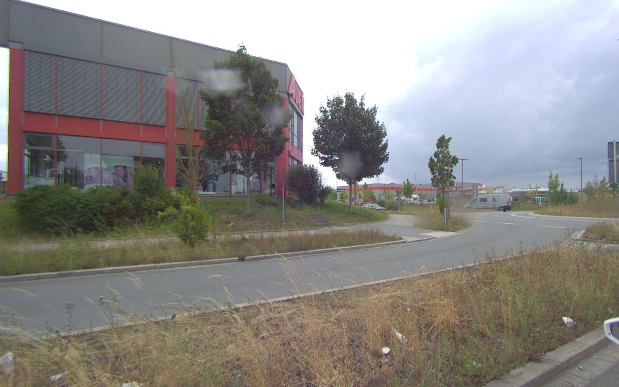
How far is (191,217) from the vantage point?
931cm

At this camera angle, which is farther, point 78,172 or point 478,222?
point 78,172

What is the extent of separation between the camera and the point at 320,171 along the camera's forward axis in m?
24.3

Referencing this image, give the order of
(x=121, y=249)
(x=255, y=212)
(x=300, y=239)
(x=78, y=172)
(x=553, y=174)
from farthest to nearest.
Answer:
(x=553, y=174) → (x=78, y=172) → (x=255, y=212) → (x=300, y=239) → (x=121, y=249)

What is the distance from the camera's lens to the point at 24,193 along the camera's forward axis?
11.6 meters

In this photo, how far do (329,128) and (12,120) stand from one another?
60.0 feet

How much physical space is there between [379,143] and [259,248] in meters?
14.1

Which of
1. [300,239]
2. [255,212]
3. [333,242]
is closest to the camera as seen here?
[300,239]

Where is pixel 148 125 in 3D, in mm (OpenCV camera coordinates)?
(-10945, -4507, 21291)

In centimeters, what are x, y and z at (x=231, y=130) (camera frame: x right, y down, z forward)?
(-404, -317, 1602)

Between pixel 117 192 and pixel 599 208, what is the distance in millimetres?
31358

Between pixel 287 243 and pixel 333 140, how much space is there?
11.5m

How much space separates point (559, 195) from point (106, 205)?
66.8 m

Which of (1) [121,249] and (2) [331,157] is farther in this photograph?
(2) [331,157]

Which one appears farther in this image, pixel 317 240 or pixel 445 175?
pixel 445 175

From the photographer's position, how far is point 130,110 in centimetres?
2073

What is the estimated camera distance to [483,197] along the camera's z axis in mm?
46862

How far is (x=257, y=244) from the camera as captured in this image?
9.46 m

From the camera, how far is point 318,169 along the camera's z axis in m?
24.0

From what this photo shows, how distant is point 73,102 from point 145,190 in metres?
9.17

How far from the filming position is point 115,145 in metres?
25.3

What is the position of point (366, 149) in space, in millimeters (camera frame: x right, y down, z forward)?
(3637, -2968, 21006)

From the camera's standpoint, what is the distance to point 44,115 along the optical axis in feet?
61.0
